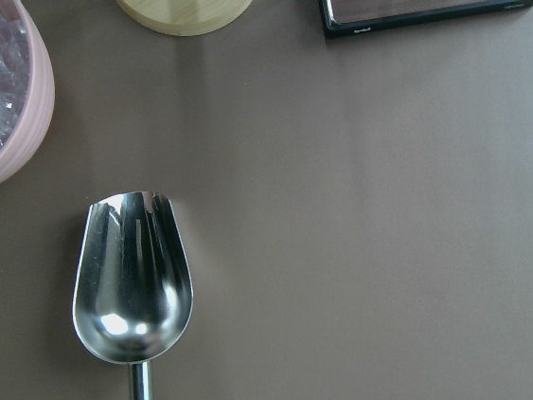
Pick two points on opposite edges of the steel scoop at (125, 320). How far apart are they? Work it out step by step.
Physical size ≈ 9.1 cm
Opposite edges: (72, 313), (185, 329)
Apparent size = √((185 − 72)² + (329 − 313)²) = 114 px
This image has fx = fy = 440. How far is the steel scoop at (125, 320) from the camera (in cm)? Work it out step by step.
Depth = focal length × physical size ÷ apparent size = 440 × 9.1 ÷ 114 = 35.1 cm
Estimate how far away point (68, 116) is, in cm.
39.5
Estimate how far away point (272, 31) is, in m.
0.405
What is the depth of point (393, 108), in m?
0.409
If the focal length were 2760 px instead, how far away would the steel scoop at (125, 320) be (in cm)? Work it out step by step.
Depth = focal length × physical size ÷ apparent size = 2760 × 9.1 ÷ 114 = 220.3 cm
